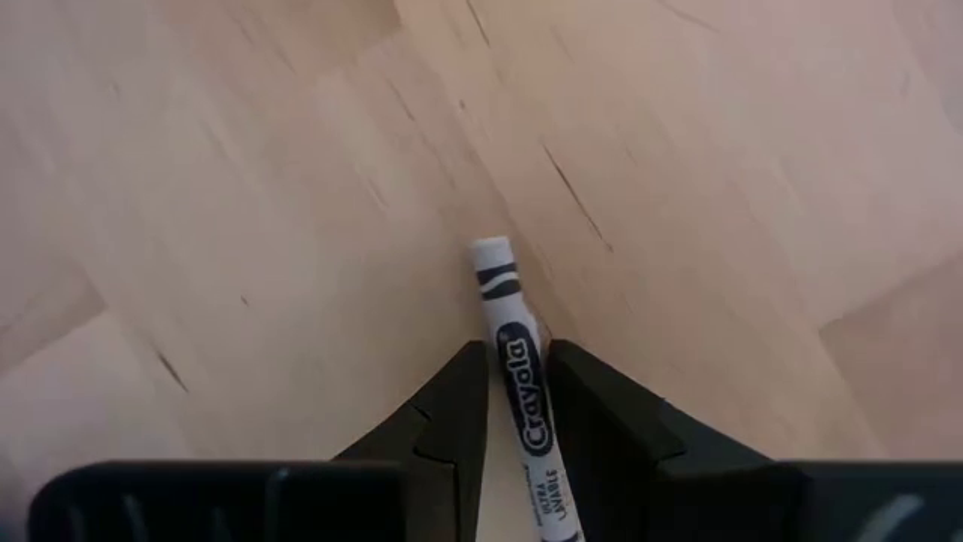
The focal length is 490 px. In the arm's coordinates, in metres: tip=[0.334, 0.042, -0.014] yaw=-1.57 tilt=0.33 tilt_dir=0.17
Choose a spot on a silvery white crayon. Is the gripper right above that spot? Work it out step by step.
Silvery white crayon: pixel (516, 341)
Going straight down, the gripper lands at: (527, 356)
Error right in the image ≈ -0.003 m
Error up in the image ≈ 0.005 m
Image right, in the arm's axes = (cos(yaw), sin(yaw)) = (cos(-1.57), sin(-1.57)) = (0.001, -1.000)
Image up, in the arm's axes = (-sin(yaw), cos(yaw)) = (1.000, 0.001)
Move = error right × image right + error up × image up = -0.003 × (0.001, -1.000) + 0.005 × (1.000, 0.001) = (0.005, 0.003) m
New position = tip + move = (0.334, 0.042) + (0.005, 0.003) = (0.339, 0.045) m
Length of the move = √(0.005² + 0.003²) = 0.006 m
Lined up (within 0.02 m)? 0.006 < 0.02, so yes
